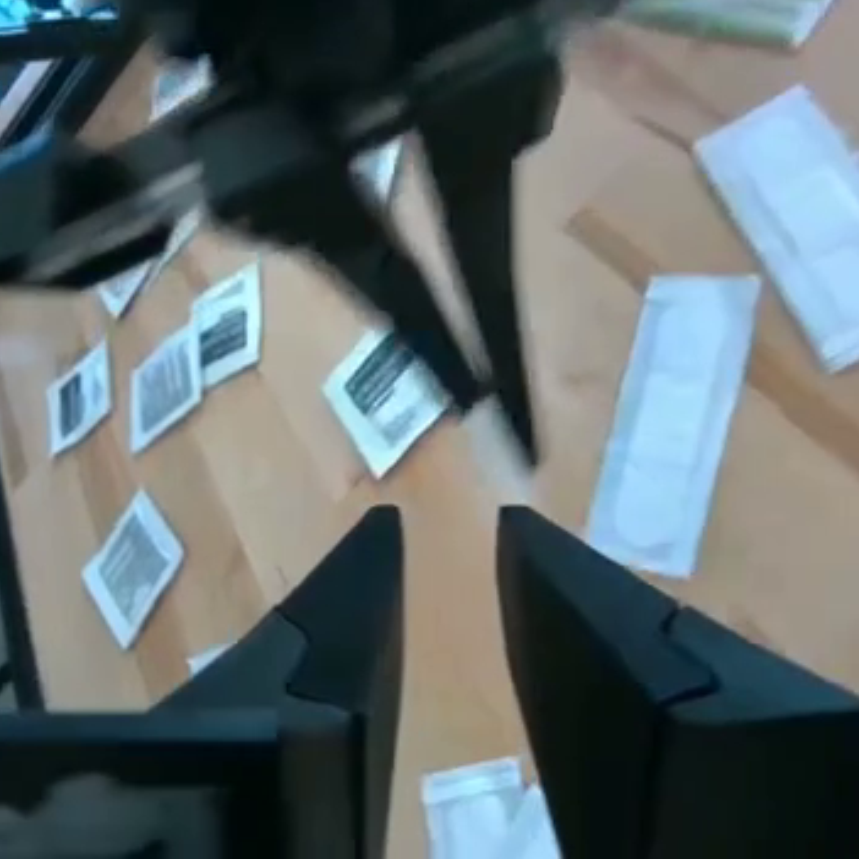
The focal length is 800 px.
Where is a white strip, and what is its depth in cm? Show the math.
Location: (696, 321)
Opposite edges: (616, 402), (725, 430)
Apparent span = √((725 − 616)² + (430 − 402)²) = 113 px
True span ≈ 3.3 cm
Distance = focal length × true span ÷ apparent span = 800 × 3.3 ÷ 113 = 23.4 cm
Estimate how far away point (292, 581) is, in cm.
30.3
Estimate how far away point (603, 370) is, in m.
0.251
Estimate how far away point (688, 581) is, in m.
0.214
